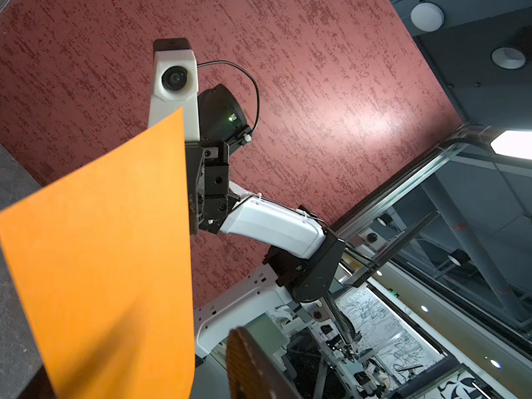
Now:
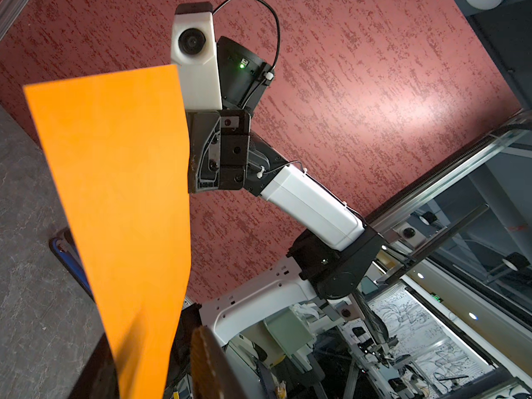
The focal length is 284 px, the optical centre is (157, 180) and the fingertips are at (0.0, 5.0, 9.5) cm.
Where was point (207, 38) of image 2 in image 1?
[190, 75]
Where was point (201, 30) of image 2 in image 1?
[184, 67]
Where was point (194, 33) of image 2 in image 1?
[177, 70]
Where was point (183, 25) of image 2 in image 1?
[167, 62]
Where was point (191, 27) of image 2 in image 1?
[175, 65]
